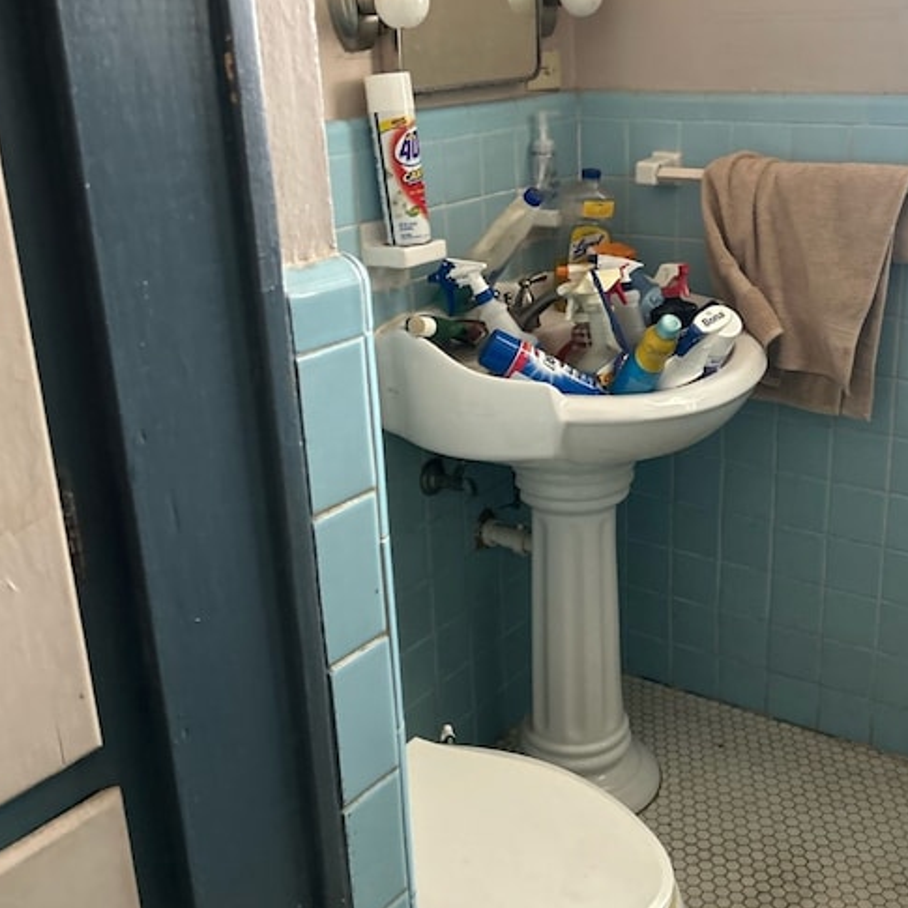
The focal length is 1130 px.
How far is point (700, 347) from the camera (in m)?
1.699
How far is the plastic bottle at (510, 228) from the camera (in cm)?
192.2
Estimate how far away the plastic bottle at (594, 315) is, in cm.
179.0
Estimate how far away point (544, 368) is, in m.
1.640
